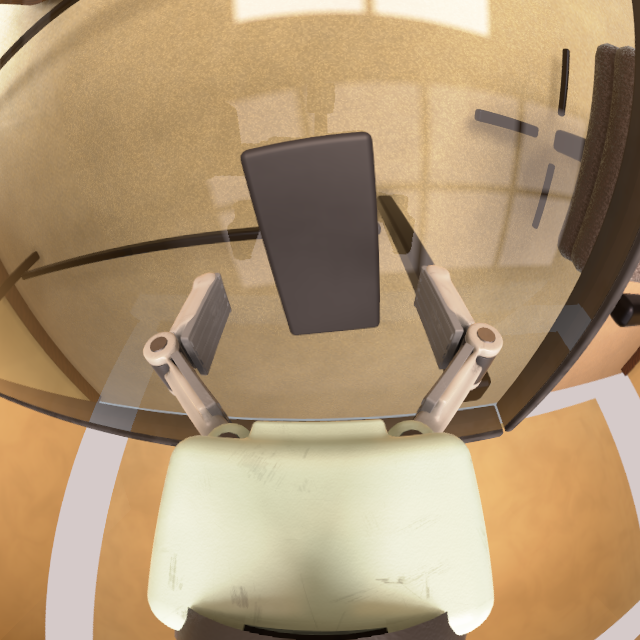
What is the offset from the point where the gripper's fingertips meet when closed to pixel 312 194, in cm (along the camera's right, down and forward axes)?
(-0.4, -4.1, -1.6)

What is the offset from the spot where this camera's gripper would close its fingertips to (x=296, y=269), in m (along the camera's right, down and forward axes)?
(-0.013, -0.011, 0.013)

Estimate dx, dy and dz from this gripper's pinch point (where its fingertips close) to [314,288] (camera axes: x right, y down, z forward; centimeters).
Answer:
(-0.4, -0.2, 2.2)

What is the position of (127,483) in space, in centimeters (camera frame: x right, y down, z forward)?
(-174.7, 148.4, 180.9)

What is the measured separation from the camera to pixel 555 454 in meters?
1.780

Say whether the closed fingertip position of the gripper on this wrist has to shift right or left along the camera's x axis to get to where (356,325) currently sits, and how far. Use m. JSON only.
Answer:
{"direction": "right", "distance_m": 0.023}

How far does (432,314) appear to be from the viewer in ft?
0.375

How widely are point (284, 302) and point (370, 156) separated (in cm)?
9.5

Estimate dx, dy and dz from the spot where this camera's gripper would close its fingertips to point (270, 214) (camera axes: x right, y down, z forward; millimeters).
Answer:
(-24, -34, -9)

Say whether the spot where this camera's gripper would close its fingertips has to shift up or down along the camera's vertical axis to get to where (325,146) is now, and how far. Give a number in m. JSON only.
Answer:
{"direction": "up", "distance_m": 0.058}

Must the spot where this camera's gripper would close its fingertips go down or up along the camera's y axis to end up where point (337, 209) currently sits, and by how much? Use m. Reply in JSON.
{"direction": "up", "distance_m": 0.036}

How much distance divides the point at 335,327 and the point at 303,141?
4.43 inches

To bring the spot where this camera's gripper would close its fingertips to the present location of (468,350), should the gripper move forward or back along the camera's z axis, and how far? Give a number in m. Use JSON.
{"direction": "back", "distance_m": 0.049}

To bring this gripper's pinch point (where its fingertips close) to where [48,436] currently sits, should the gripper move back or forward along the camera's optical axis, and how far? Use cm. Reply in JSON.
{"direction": "forward", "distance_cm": 105.8}

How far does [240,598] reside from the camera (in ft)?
0.099

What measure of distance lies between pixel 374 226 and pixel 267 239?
0.177 feet

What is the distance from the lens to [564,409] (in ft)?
6.867

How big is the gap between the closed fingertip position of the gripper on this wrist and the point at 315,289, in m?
0.023

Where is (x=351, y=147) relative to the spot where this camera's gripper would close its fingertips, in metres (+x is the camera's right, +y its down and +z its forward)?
(0.013, -0.058, -0.032)

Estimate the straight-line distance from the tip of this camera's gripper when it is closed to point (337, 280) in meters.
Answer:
0.021
